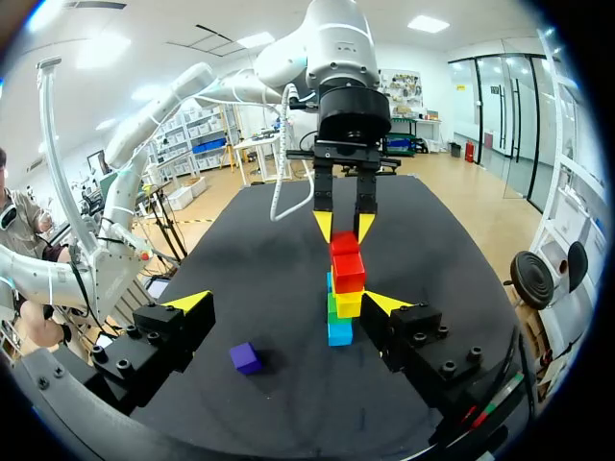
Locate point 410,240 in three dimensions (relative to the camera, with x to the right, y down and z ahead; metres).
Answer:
(0.245, 0.037, 0.378)

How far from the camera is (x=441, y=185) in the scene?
220.5 centimetres

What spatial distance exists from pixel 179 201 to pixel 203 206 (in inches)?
16.79

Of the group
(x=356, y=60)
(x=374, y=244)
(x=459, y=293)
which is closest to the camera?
(x=356, y=60)

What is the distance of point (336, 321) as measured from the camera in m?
0.227

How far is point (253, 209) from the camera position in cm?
60.1

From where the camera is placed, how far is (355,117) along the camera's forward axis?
153mm

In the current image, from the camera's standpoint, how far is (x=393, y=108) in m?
3.502

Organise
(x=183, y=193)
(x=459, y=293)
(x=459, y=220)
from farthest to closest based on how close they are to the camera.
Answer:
(x=183, y=193) → (x=459, y=220) → (x=459, y=293)

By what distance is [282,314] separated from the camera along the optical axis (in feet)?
0.944

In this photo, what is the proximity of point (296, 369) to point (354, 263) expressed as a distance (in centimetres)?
15.5

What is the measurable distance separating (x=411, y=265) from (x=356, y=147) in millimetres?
243

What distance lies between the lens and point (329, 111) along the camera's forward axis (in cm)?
15.7

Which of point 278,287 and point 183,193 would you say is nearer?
point 278,287

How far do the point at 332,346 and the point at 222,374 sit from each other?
0.154 metres

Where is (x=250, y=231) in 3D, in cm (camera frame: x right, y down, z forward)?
(-11.0, 2.2, 49.9)

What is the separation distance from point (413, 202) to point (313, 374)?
0.499m

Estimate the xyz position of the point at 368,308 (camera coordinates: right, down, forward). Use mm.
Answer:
(38, 44, 94)

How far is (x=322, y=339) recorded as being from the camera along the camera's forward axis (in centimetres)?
24.2

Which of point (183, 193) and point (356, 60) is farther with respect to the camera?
point (183, 193)

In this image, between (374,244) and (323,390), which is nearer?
(323,390)

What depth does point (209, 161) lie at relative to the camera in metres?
4.483

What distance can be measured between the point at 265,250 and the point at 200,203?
280.7cm
